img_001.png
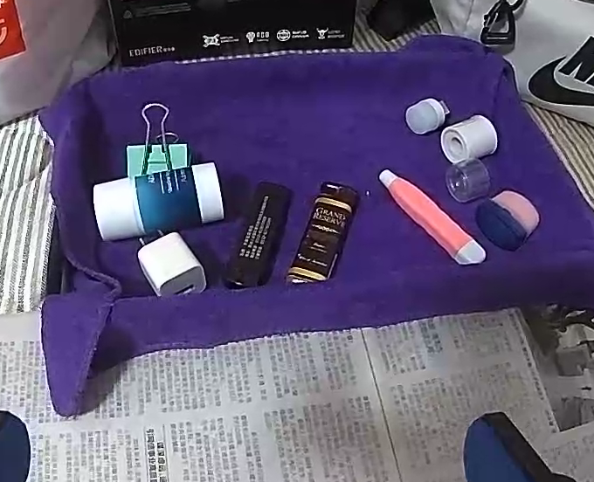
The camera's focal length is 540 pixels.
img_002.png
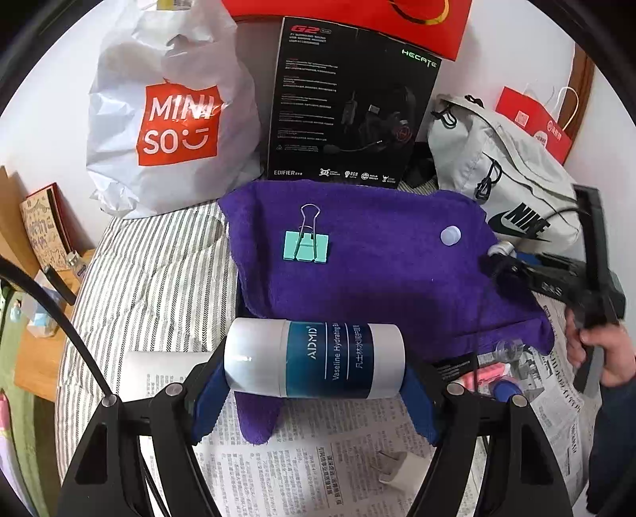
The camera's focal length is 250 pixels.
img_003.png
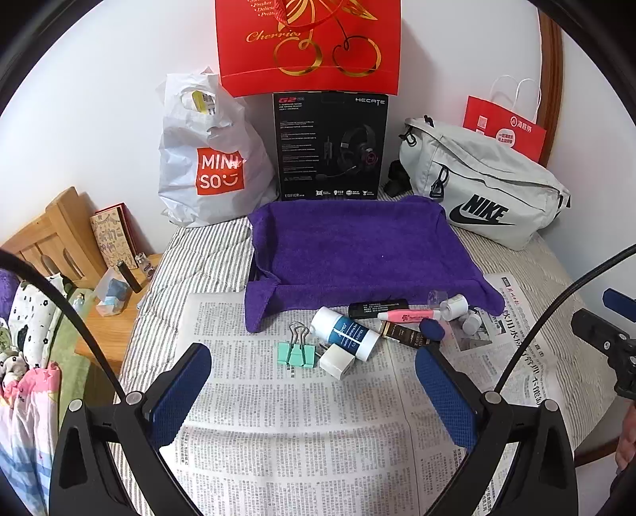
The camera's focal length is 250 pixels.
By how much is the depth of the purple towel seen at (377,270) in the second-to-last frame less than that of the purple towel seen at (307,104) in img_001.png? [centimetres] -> 16.0 cm
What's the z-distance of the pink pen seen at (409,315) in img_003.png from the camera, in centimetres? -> 28.9 cm
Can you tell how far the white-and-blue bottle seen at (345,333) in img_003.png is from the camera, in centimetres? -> 25.7 cm
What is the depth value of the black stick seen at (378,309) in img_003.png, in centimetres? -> 30.2 cm
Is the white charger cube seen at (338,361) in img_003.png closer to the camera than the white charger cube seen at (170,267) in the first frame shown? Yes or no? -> Yes
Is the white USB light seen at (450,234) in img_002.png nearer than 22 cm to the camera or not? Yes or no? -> No
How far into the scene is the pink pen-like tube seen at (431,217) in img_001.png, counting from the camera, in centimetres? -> 32.9 cm
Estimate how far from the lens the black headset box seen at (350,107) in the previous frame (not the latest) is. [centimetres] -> 25.3 cm
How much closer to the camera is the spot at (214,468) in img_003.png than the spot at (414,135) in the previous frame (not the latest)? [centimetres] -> 11.9 cm
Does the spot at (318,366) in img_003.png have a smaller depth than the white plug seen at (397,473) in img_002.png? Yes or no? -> No
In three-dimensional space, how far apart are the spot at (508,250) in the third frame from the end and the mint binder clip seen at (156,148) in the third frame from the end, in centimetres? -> 23.9 cm
